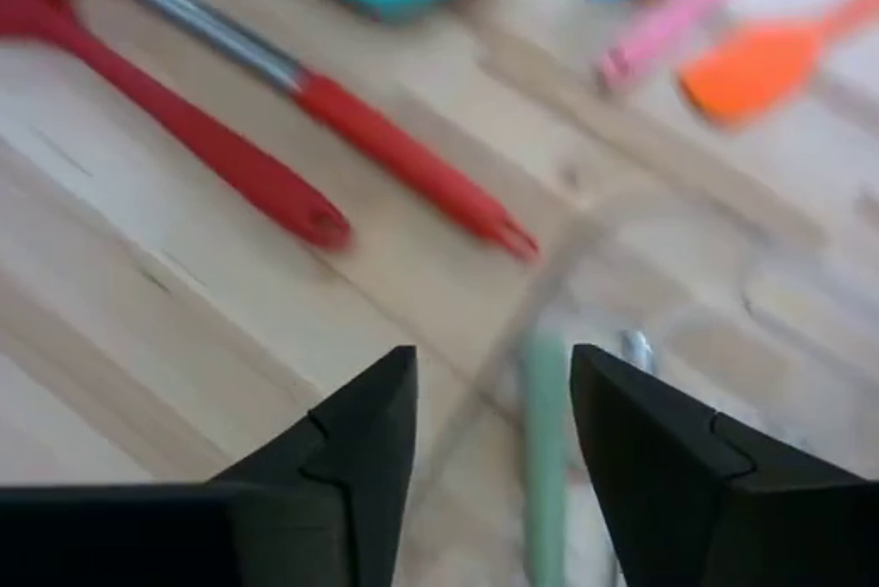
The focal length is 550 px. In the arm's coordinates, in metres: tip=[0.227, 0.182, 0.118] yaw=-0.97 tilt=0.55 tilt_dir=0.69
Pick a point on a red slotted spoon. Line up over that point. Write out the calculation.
Red slotted spoon: at (22, 9)
Spot straight below the gripper: (495, 377)
Error right in the picture ≈ -0.223 m
Error up in the picture ≈ 0.172 m
Picture right, in the arm's axes = (cos(yaw), sin(yaw)) = (cos(-0.97), sin(-0.97)) = (0.565, -0.825)
Picture up, in the arm's axes = (-sin(yaw), cos(yaw)) = (0.825, 0.565)
Move = error right × picture right + error up × picture up = -0.223 × (0.565, -0.825) + 0.172 × (0.825, 0.565) = (0.016, 0.281) m
Goal = tip + move = (0.227, 0.182) + (0.016, 0.281) = (0.243, 0.463) m
Distance to move = √(0.016² + 0.281²) = 0.281 m
Already lined up (within 0.02 m)? 0.281 ≥ 0.02, so no
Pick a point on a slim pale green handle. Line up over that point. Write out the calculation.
Slim pale green handle: at (545, 354)
Spot straight below the gripper: (495, 377)
Error right in the picture ≈ 0.021 m
Error up in the picture ≈ 0.010 m
Picture right, in the arm's axes = (cos(yaw), sin(yaw)) = (cos(-0.97), sin(-0.97)) = (0.565, -0.825)
Picture up, in the arm's axes = (-sin(yaw), cos(yaw)) = (0.825, 0.565)
Move = error right × picture right + error up × picture up = 0.021 × (0.565, -0.825) + 0.010 × (0.825, 0.565) = (0.020, -0.012) m
Goal = tip + move = (0.227, 0.182) + (0.020, -0.012) = (0.247, 0.170) m
Distance to move = √(0.020² + (-0.012)²) = 0.023 m
Already lined up (within 0.02 m)? 0.023 ≥ 0.02, so no
